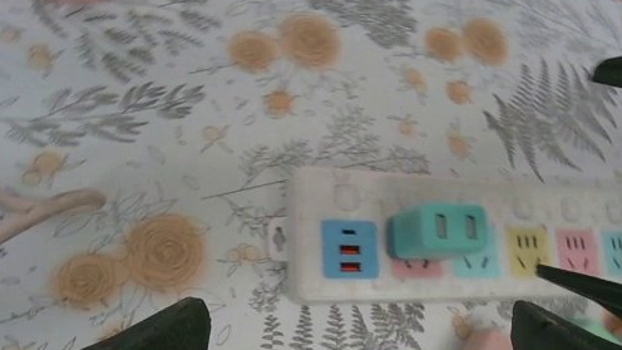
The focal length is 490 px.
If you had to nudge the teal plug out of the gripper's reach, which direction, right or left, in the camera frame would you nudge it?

Right

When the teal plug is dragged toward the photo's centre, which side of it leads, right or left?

Left

